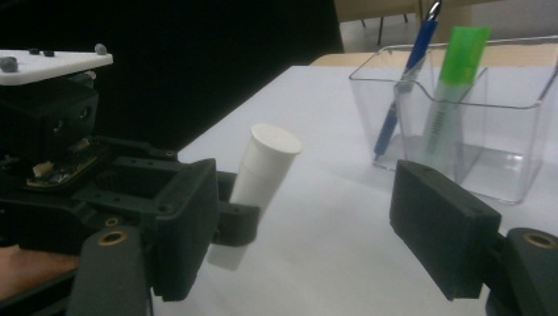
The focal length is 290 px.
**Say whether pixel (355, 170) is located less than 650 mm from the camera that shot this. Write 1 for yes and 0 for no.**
1

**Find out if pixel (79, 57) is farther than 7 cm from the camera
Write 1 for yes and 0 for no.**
1

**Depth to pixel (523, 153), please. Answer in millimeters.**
About 182 mm from the camera.

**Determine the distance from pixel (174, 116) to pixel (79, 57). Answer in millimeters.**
Straight line: 902 mm.

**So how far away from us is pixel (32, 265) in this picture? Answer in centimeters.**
It's roughly 12.5 cm from the lens.

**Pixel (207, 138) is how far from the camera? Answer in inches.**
That's 19.5 in.

